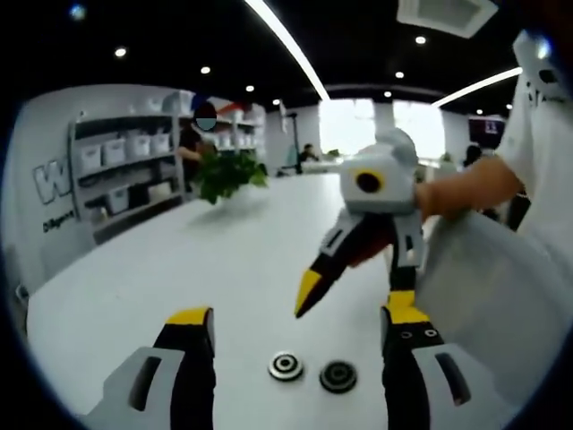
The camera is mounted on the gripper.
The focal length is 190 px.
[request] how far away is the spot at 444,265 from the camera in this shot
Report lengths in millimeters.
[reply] 218 mm
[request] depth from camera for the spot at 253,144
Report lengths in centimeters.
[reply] 408.3 cm
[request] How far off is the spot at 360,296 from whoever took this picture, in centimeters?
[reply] 31.0 cm
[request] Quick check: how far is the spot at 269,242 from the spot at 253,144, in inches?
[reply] 159.6 in
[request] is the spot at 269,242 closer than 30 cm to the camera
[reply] no
